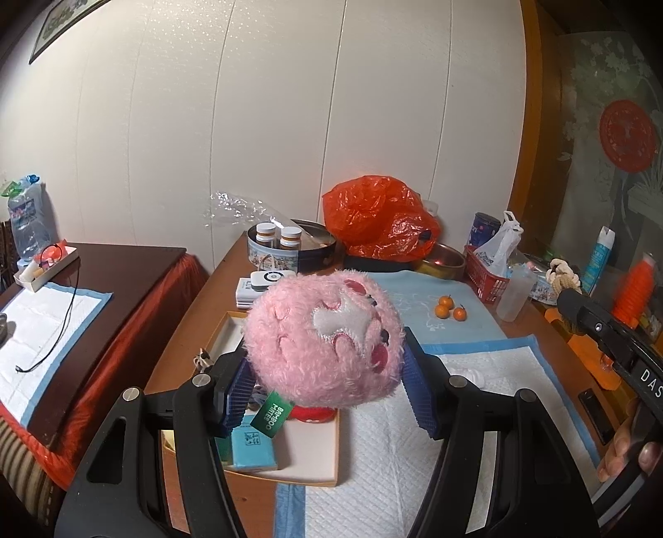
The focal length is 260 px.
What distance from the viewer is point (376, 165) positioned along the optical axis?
80.0 centimetres

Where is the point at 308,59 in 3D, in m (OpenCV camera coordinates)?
(-0.063, -0.683, 0.615)

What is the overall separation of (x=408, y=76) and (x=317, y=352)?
3.035ft

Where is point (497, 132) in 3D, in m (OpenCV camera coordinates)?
(0.656, -0.539, 0.722)

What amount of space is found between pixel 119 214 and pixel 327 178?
901mm

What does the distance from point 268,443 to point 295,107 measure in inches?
33.85

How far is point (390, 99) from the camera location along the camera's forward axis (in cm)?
69.0

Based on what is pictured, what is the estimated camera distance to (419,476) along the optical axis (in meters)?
0.236

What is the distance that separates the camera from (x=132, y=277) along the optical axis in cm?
65.7

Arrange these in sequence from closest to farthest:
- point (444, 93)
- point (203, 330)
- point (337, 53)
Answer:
point (203, 330) → point (337, 53) → point (444, 93)

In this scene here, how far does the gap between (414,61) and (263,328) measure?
959 millimetres

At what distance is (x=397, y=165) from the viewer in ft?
2.623

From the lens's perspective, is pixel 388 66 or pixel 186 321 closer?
pixel 186 321

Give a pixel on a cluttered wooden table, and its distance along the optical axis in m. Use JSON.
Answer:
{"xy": [199, 323], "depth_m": 0.446}

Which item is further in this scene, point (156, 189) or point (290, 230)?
point (156, 189)

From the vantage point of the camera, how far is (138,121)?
64.6 centimetres

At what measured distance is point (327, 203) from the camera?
76.7cm

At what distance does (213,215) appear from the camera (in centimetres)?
77.7

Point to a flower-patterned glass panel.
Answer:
[601, 124]
